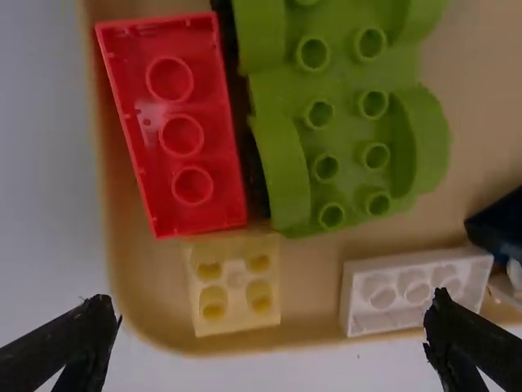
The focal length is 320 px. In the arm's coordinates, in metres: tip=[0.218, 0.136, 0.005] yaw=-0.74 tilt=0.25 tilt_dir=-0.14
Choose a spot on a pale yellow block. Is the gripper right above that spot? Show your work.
Pale yellow block: pixel (235, 284)
Spot straight below the gripper: (258, 280)
Gap right in the image ~ -0.008 m
Gap up in the image ~ 0.000 m
Image right, in the arm's axes = (cos(yaw), sin(yaw)) = (cos(-0.74), sin(-0.74)) = (0.738, -0.674)
Image up, in the arm's axes = (-sin(yaw), cos(yaw)) = (0.674, 0.738)
Move = gap right * image right + gap up * image up = -0.008 * (0.738, -0.674) + 0.000 * (0.674, 0.738) = (-0.006, 0.005) m
New position = tip + move = (0.218, 0.136) + (-0.006, 0.005) = (0.212, 0.141) m
Distance to move = sqrt((-0.006)**2 + 0.005**2) = 0.008 m
Lined up (within 0.02 m)? 0.008 < 0.02, so yes
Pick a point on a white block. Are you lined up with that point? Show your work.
White block: pixel (408, 287)
Spot straight below the gripper: (258, 280)
Gap right in the image ~ 0.068 m
Gap up in the image ~ -0.017 m
Image right, in the arm's axes = (cos(yaw), sin(yaw)) = (cos(-0.74), sin(-0.74)) = (0.738, -0.674)
Image up, in the arm's axes = (-sin(yaw), cos(yaw)) = (0.674, 0.738)
Move = gap right * image right + gap up * image up = 0.068 * (0.738, -0.674) + (-0.017) * (0.674, 0.738) = (0.039, -0.058) m
New position = tip + move = (0.218, 0.136) + (0.039, -0.058) = (0.257, 0.078) m
Distance to move = sqrt(0.039**2 + (-0.058)**2) = 0.070 m
Lined up (within 0.02 m)? 0.070 >= 0.02, so no
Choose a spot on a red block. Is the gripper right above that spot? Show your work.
Red block: pixel (175, 122)
Spot straight below the gripper: (258, 280)
Gap right in the image ~ -0.023 m
Gap up in the image ~ 0.055 m
Image right, in the arm's axes = (cos(yaw), sin(yaw)) = (cos(-0.74), sin(-0.74)) = (0.738, -0.674)
Image up, in the arm's axes = (-sin(yaw), cos(yaw)) = (0.674, 0.738)
Move = gap right * image right + gap up * image up = -0.023 * (0.738, -0.674) + 0.055 * (0.674, 0.738) = (0.020, 0.056) m
New position = tip + move = (0.218, 0.136) + (0.020, 0.056) = (0.238, 0.192) m
Distance to move = sqrt(0.020**2 + 0.056**2) = 0.059 m
Lined up (within 0.02 m)? 0.059 >= 0.02, so no
